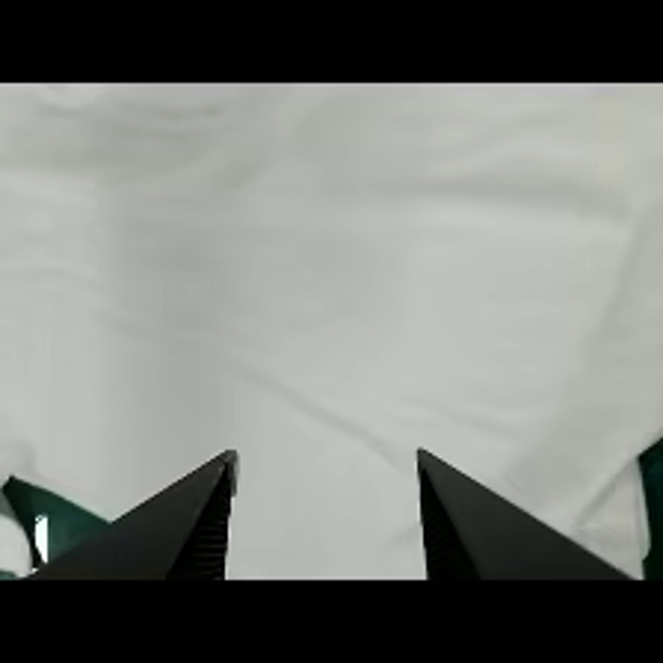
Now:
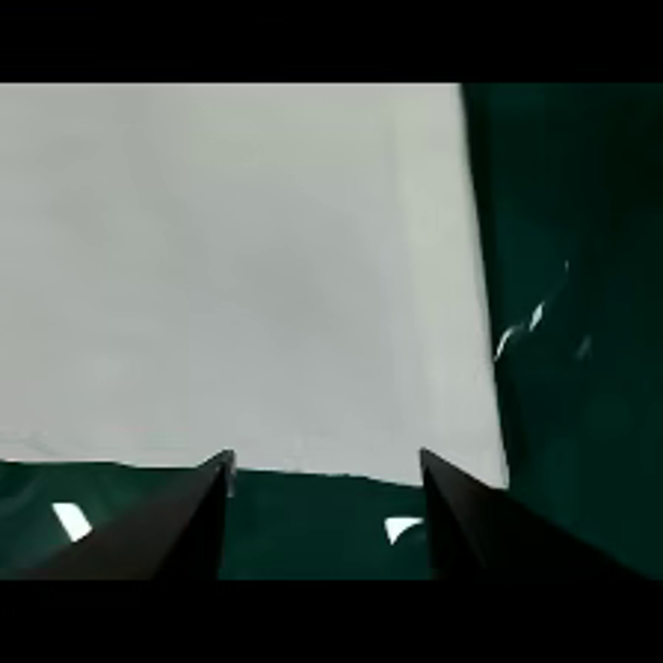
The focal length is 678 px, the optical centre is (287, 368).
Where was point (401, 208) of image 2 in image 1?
out of view
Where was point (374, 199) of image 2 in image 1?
out of view
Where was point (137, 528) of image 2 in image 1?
on the gripper
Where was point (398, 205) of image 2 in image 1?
out of view
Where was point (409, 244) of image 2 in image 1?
out of view
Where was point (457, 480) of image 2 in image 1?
on the gripper
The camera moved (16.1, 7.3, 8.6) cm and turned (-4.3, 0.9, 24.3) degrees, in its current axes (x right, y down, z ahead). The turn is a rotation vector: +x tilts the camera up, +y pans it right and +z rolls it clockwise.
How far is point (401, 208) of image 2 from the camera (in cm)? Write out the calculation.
Match in image 1: out of view, so can't triangulate
Estimated depth ≈ 26.1 cm
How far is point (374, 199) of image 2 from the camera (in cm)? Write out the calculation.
Match in image 1: out of view, so can't triangulate
Estimated depth ≈ 26.2 cm
